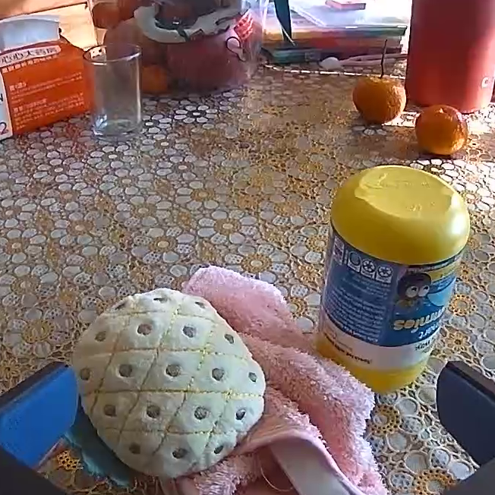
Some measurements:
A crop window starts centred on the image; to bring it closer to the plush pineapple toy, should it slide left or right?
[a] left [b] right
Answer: [a]
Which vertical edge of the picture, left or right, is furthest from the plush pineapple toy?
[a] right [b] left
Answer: [a]
